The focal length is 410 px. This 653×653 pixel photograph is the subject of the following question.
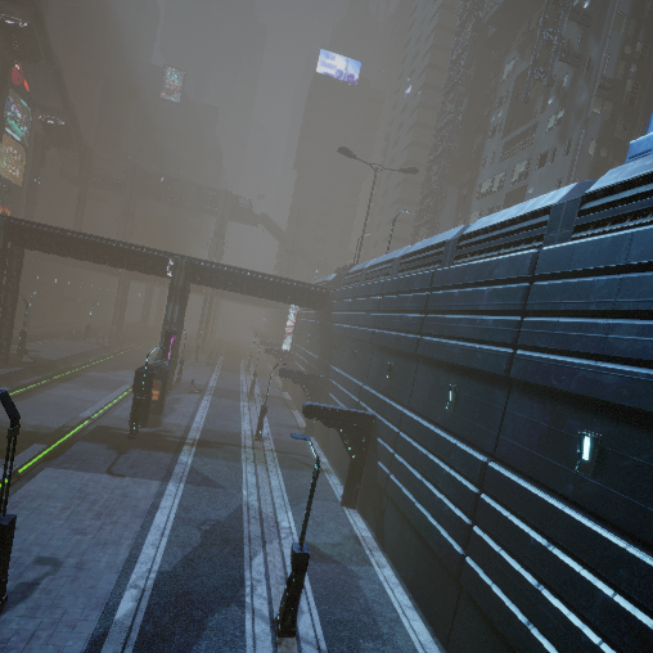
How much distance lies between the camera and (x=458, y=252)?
16.8 m

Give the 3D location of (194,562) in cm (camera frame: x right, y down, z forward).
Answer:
(-448, 804, 1320)

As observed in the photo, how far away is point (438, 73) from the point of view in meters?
69.3

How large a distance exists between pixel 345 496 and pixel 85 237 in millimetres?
28258

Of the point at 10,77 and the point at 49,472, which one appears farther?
the point at 10,77

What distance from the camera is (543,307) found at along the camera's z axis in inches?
427

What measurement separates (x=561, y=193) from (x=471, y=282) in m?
3.55

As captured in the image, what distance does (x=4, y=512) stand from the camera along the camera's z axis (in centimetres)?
953

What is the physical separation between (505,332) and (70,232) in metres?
34.5

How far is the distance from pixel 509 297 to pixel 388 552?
36.6ft

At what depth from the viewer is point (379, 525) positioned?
17598mm

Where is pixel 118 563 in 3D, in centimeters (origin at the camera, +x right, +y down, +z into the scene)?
(-663, 759, 1230)

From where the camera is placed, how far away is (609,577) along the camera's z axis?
7.48 metres

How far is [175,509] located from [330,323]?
67.7 ft

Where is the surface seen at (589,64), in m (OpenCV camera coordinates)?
(19.54, -19.32, 33.22)

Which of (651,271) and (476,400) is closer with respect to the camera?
(651,271)

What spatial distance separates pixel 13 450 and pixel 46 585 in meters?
4.43

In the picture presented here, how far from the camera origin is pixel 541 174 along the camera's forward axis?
116ft

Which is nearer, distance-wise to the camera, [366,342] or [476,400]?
[476,400]

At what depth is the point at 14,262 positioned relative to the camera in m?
34.3

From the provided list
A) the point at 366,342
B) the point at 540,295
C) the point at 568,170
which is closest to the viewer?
the point at 540,295

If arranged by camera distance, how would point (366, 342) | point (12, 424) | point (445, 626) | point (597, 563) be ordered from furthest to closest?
point (366, 342) > point (445, 626) > point (12, 424) > point (597, 563)

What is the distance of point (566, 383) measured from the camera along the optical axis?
9.54 metres
